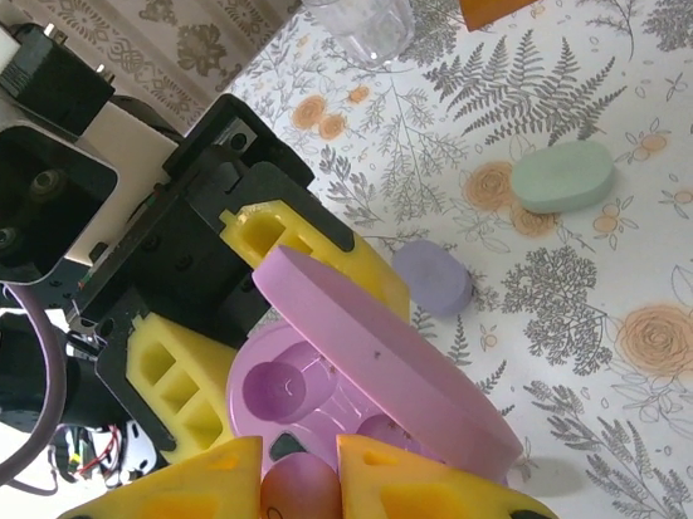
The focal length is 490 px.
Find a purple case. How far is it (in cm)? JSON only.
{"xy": [433, 277], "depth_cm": 33.4}
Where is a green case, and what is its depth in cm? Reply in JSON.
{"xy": [564, 176], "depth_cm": 30.9}
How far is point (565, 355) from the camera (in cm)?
29.5
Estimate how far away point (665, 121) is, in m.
0.311
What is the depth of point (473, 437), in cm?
7.4
